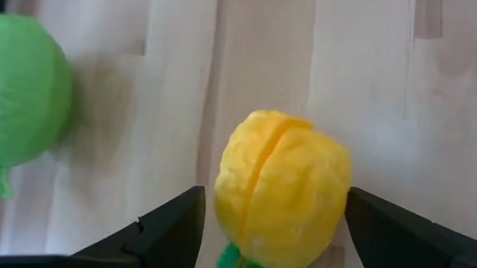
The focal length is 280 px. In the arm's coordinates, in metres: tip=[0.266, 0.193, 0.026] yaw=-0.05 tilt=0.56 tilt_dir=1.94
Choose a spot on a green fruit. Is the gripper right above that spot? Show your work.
Green fruit: at (16, 90)
Where the gripper would land: (276, 197)
Gap right in the picture ≈ -0.105 m
Gap up in the picture ≈ 0.045 m
Picture right, in the arm's axes = (cos(yaw), sin(yaw)) = (cos(-0.05), sin(-0.05)) = (0.999, -0.050)
Picture up, in the arm's axes = (-sin(yaw), cos(yaw)) = (0.050, 0.999)
Move = gap right × picture right + gap up × picture up = -0.105 × (0.999, -0.050) + 0.045 × (0.050, 0.999) = (-0.103, 0.050) m
Goal = tip + move = (0.266, 0.193) + (-0.103, 0.050) = (0.163, 0.243) m
Distance to move = √((-0.103)² + 0.050²) = 0.114 m
Lined up (within 0.02 m)? 0.114 ≥ 0.02, so no
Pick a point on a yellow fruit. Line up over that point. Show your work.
Yellow fruit: at (231, 176)
Where the gripper would land: (276, 197)
Gap right in the picture ≈ -0.013 m
Gap up in the picture ≈ 0.008 m
Picture right, in the arm's axes = (cos(yaw), sin(yaw)) = (cos(-0.05), sin(-0.05)) = (0.999, -0.050)
Picture up, in the arm's axes = (-sin(yaw), cos(yaw)) = (0.050, 0.999)
Move = gap right × picture right + gap up × picture up = -0.013 × (0.999, -0.050) + 0.008 × (0.050, 0.999) = (-0.013, 0.009) m
Goal = tip + move = (0.266, 0.193) + (-0.013, 0.009) = (0.253, 0.202) m
Distance to move = √((-0.013)² + 0.009²) = 0.016 m
Already lined up (within 0.02 m)? 0.016 < 0.02, so yes
